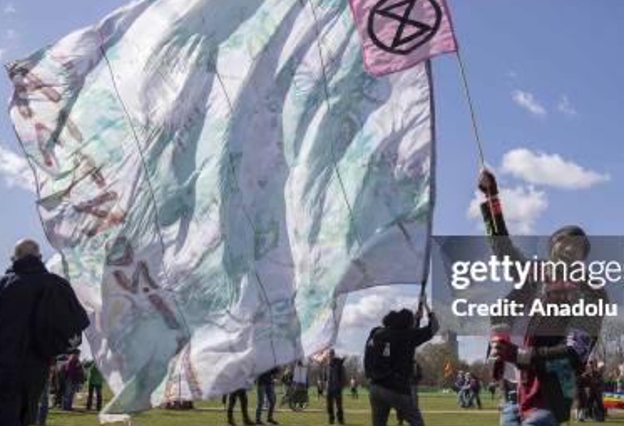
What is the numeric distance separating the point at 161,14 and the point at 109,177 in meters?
2.71

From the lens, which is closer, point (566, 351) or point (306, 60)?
point (566, 351)

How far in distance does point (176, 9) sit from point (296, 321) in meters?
5.34

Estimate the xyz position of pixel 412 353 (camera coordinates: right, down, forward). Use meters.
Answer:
(1.36, 1.89, 11.00)

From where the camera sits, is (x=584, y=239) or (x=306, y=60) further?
(x=306, y=60)

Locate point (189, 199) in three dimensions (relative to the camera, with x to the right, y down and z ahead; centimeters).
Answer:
(-171, -19, 1145)

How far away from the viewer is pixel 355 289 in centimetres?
1008

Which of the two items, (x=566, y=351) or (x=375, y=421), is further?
(x=375, y=421)

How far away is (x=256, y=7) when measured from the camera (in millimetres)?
11934

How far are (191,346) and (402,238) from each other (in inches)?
122

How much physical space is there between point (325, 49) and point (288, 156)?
162cm

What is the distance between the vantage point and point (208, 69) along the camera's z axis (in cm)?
1186

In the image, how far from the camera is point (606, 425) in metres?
26.7

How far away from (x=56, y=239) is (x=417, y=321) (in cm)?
537

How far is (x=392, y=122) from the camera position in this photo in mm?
10632

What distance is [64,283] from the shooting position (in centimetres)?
777

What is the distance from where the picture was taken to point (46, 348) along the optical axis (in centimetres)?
760

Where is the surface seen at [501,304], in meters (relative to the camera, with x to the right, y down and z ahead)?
(1.41, 0.68, 6.05)

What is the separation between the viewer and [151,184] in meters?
11.7

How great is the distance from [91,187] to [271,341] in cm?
370

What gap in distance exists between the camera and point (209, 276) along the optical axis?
1102 centimetres
